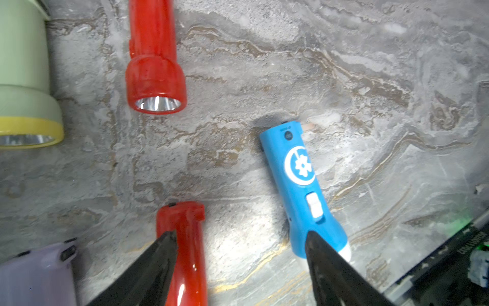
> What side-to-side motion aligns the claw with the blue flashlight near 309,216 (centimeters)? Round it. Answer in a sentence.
The lateral shift required before the jaws line up with the blue flashlight near 309,216 is 6 cm right.
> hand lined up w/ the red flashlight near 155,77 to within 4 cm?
No.
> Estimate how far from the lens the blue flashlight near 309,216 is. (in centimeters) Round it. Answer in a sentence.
The photo places the blue flashlight near 309,216 at a depth of 14 cm.
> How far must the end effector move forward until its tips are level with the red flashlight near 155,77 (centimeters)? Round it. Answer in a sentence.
The axial distance from the jaws to the red flashlight near 155,77 is 7 cm.
